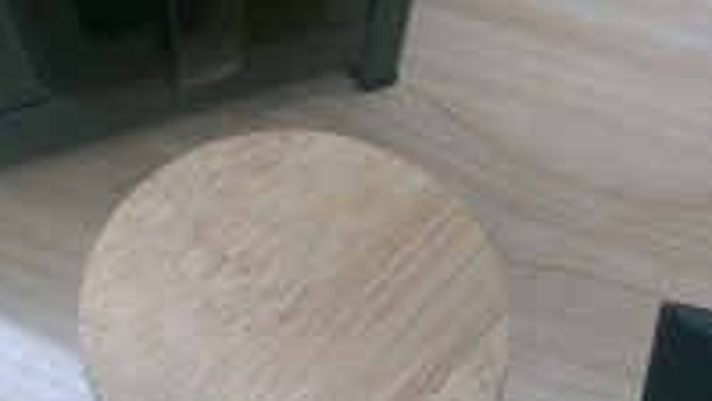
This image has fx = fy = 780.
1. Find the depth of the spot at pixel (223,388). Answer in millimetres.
104 millimetres
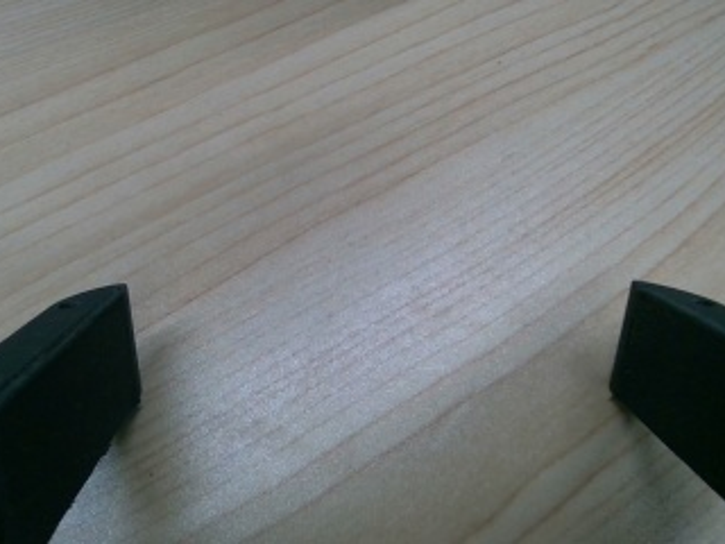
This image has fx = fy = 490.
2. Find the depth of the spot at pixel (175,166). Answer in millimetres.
132 millimetres
